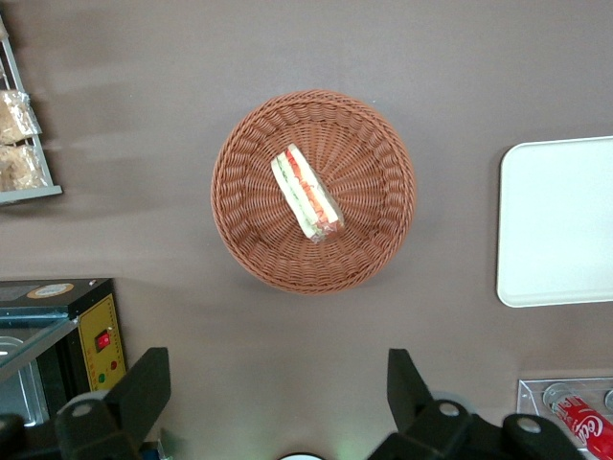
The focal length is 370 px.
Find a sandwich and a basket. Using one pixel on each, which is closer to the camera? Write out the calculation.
Sandwich: pixel (306, 192), depth ≈ 49.0 cm
Basket: pixel (377, 172), depth ≈ 56.4 cm
Comparison: 49.0 < 56.4
Closer: sandwich
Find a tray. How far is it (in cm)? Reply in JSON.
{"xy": [560, 220], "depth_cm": 58.5}
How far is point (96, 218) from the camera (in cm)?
60.6
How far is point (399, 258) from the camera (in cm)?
60.8
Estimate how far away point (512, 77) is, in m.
0.542
